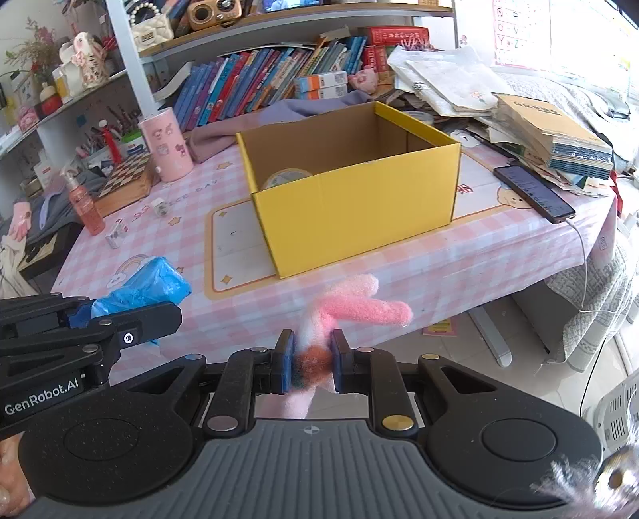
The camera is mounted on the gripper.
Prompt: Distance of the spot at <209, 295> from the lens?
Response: It's 345 mm away.

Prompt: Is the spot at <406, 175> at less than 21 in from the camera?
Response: yep

